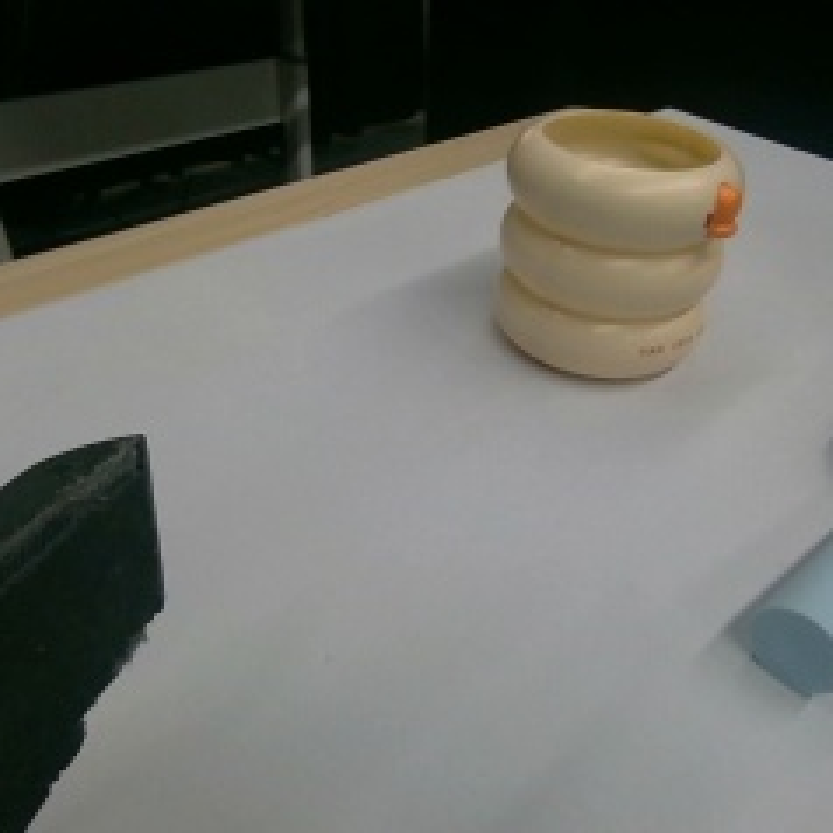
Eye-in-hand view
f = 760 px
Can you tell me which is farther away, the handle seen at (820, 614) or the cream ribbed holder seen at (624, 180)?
The cream ribbed holder, I'd say.
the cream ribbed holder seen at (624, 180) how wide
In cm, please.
It measures about 9.9 cm.
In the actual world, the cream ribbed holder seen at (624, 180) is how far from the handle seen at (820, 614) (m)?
They're about 0.175 m apart.
